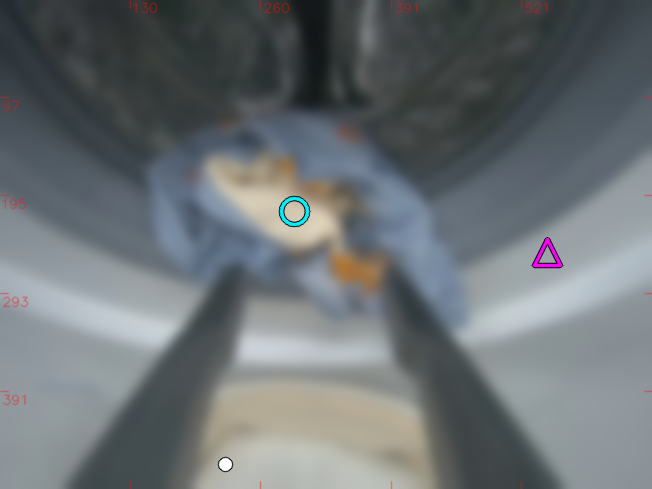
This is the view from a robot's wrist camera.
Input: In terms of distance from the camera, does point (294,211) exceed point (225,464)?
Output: no
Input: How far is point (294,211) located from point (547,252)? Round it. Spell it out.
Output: sixteen centimetres
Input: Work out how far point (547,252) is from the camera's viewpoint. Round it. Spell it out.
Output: twenty centimetres
